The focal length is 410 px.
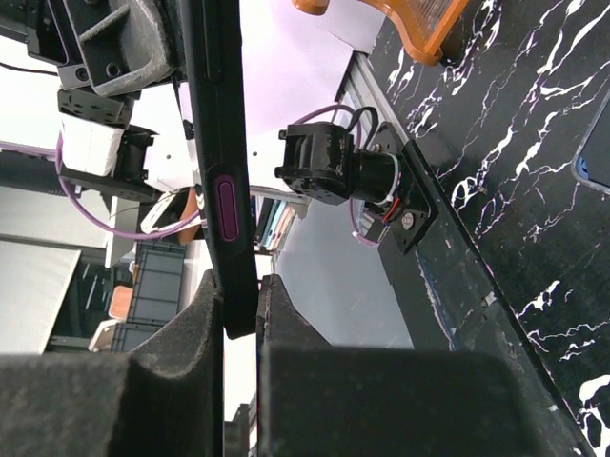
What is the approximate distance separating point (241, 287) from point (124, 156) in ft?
1.576

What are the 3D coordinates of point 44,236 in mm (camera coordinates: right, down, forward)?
(-1907, 59, 2853)

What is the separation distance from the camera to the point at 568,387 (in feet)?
0.914

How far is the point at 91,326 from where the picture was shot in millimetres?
2708

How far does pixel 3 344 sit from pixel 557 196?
3.015 metres

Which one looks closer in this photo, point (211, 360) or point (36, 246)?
point (211, 360)

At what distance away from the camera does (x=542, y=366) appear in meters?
0.302

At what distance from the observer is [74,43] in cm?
18.2

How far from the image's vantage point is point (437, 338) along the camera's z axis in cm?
40.8

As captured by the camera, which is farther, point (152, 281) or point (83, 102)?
point (152, 281)

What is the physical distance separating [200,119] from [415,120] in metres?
0.463

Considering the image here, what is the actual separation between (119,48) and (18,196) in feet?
11.530

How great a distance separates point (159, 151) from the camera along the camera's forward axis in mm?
532

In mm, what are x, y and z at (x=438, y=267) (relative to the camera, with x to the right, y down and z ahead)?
(134, 39, 430)

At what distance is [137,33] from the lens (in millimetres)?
143

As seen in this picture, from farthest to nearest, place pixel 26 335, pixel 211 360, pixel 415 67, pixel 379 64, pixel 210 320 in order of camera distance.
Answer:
pixel 26 335 → pixel 379 64 → pixel 415 67 → pixel 210 320 → pixel 211 360

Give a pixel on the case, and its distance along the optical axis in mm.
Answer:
(216,144), 94 mm

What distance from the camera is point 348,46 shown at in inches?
28.83
